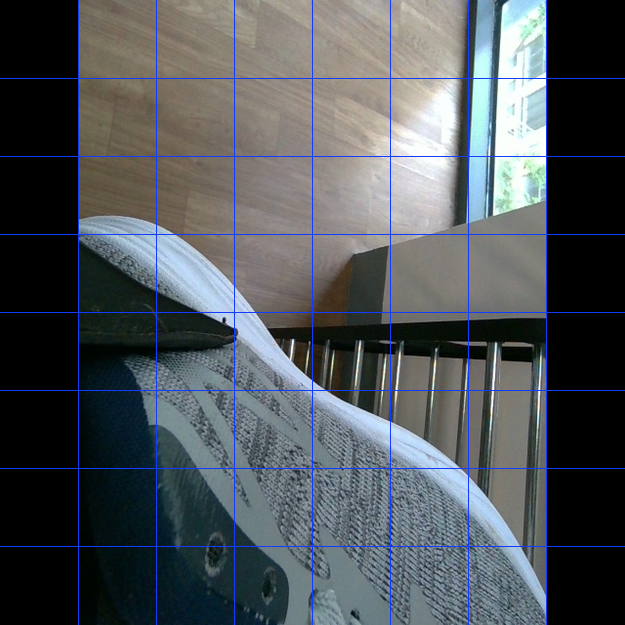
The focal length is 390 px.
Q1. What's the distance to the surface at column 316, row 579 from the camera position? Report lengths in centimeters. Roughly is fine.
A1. 8 centimeters

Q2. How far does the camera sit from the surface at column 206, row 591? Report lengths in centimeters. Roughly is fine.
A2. 6 centimeters

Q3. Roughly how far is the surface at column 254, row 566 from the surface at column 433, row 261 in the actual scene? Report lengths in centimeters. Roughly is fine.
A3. 59 centimeters

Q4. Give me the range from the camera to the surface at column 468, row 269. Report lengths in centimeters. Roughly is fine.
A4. 55 centimeters

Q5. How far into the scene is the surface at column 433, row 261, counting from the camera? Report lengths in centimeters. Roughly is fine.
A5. 61 centimeters

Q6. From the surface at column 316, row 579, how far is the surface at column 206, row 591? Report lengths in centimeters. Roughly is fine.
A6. 3 centimeters

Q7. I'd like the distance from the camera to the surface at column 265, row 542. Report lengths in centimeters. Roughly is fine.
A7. 7 centimeters

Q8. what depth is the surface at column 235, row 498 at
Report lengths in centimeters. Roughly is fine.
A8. 7 centimeters

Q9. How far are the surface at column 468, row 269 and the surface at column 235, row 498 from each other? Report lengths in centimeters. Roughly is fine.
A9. 54 centimeters

